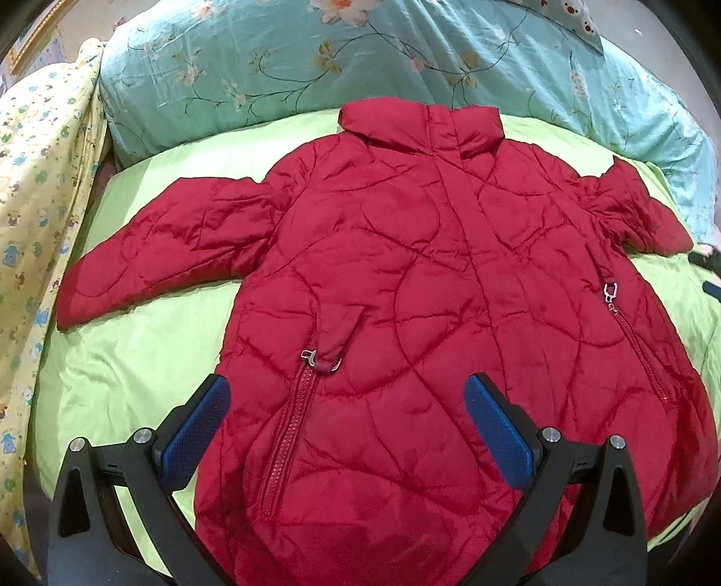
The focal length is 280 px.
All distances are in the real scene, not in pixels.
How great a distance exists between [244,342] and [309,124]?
39.9cm

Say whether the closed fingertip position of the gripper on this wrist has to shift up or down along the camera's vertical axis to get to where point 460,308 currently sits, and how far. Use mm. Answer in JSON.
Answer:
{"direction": "up", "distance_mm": 24}

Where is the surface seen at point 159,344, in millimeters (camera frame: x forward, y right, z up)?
(254, -208, -54)

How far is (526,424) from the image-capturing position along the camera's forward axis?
0.225 feet

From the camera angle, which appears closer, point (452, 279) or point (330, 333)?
point (330, 333)

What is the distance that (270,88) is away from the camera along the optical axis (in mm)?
389

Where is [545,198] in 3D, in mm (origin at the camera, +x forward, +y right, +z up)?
(289, 267, 130)

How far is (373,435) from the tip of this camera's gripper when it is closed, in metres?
0.079

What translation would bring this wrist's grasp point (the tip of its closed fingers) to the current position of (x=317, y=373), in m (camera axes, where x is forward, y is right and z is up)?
(0.071, -0.023, -0.023)

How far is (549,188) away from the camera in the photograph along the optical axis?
29.7 centimetres

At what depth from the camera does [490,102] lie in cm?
40.2

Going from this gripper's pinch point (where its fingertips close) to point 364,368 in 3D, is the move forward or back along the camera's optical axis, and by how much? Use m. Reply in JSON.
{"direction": "forward", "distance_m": 0.069}

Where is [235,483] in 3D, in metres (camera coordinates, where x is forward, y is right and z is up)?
(0.152, -0.080, -0.133)

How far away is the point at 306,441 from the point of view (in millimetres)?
177

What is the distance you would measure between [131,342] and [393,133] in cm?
44.0

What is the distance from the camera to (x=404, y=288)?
0.762 ft

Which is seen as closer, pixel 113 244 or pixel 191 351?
pixel 191 351

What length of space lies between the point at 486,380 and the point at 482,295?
0.150 m

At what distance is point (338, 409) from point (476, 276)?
172mm

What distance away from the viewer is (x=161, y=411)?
211mm

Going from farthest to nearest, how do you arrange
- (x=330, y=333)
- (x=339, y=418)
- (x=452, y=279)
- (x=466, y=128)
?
(x=466, y=128) > (x=452, y=279) > (x=330, y=333) > (x=339, y=418)

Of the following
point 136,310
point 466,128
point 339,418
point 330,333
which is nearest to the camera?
point 339,418

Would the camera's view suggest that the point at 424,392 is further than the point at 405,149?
No

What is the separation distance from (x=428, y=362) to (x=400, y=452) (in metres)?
0.070

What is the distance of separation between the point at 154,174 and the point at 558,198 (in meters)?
0.704

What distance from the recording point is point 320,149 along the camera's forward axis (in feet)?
1.129

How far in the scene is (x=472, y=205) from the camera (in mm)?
301
